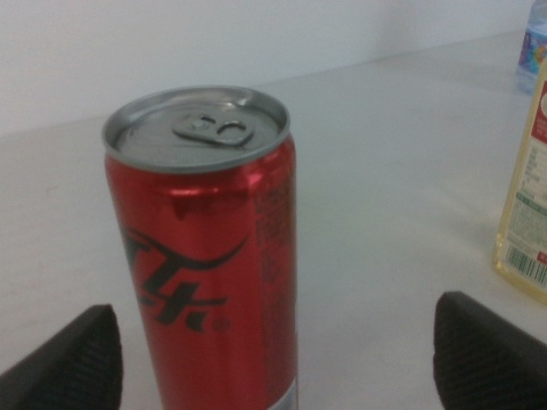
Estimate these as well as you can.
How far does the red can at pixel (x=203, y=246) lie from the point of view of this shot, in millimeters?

136mm

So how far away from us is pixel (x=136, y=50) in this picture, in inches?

20in

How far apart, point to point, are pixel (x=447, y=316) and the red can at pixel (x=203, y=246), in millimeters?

62mm

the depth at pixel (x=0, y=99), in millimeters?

485mm

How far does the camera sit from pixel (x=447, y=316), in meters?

0.11m

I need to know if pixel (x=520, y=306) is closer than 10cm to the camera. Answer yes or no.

no

